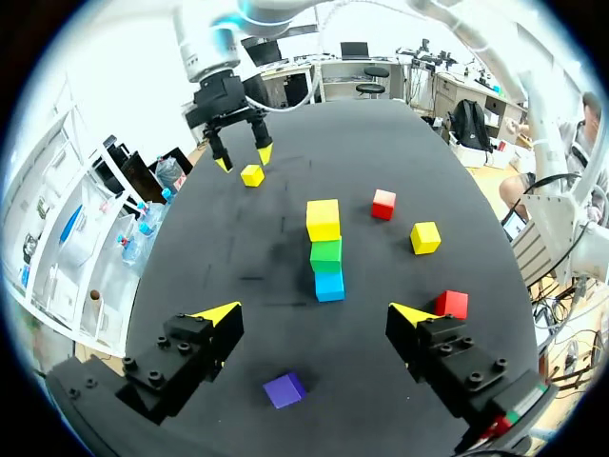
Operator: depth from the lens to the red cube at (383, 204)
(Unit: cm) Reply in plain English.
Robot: The red cube at (383, 204) sits 26 centimetres from the camera.
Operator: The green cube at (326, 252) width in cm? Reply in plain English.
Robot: The breadth of the green cube at (326, 252) is about 3 centimetres.
